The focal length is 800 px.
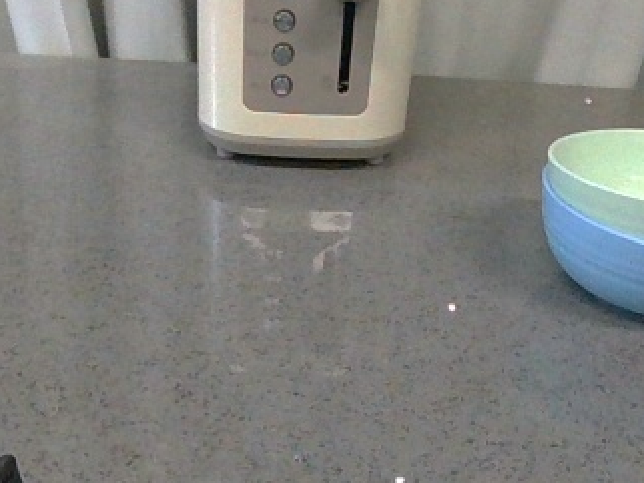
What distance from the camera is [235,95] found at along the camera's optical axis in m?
0.56

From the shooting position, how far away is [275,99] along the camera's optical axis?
0.56 meters

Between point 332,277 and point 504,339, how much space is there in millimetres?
101

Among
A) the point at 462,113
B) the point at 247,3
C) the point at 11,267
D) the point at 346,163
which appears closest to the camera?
the point at 11,267

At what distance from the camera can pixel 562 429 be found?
13.35 inches

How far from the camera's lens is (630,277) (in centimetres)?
39.8

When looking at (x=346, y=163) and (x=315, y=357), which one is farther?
(x=346, y=163)

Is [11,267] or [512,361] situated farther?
[11,267]

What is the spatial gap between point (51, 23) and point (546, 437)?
65.3 centimetres

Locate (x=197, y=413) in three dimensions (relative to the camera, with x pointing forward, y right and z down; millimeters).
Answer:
(329, -52, 72)

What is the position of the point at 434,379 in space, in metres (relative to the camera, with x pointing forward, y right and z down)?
(0.366, 0.051, 0.064)

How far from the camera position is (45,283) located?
1.385ft

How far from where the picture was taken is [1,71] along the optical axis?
758 millimetres

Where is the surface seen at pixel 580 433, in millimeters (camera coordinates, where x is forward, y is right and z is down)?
(339, 109, 82)

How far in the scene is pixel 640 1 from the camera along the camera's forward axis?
0.78 m

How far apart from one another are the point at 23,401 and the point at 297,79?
30.9 cm

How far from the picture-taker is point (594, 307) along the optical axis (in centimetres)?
43.7

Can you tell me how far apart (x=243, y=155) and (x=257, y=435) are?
0.32 metres

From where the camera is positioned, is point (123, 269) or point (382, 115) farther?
point (382, 115)

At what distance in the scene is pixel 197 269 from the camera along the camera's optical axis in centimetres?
44.8

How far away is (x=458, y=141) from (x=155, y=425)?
16.41 inches

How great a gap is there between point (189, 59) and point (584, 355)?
1.846ft

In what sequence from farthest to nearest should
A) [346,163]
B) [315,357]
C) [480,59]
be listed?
[480,59] → [346,163] → [315,357]
